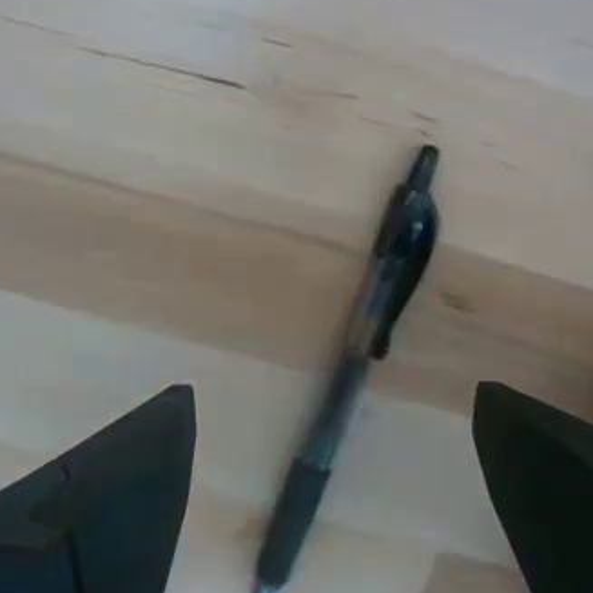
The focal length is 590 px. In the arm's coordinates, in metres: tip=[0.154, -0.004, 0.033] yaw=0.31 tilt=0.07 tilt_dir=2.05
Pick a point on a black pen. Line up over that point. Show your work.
Black pen: pixel (352, 376)
Spot straight below the gripper: (319, 320)
Offset right in the image ≈ 0.009 m
Offset up in the image ≈ -0.014 m
Image right, in the arm's axes = (cos(yaw), sin(yaw)) = (cos(0.31), sin(0.31)) = (0.952, 0.305)
Image up, in the arm's axes = (-sin(yaw), cos(yaw)) = (-0.305, 0.952)
Move = offset right × image right + offset up × image up = 0.009 × (0.952, 0.305) + (-0.014) × (-0.305, 0.952) = (0.013, -0.011) m
Target = tip + move = (0.154, -0.004) + (0.013, -0.011) = (0.167, -0.015) m
Length of the move = √(0.013² + (-0.011)²) = 0.017 m
Already lined up (within 0.02 m)? 0.017 < 0.02, so yes
